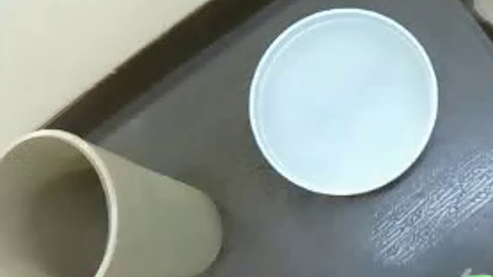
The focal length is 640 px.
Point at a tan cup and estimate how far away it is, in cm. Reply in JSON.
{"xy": [87, 224], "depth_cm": 37.9}
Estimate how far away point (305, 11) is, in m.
0.453
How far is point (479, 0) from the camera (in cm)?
42.9
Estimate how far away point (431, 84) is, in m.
0.370
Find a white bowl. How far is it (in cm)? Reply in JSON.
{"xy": [344, 103], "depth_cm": 42.1}
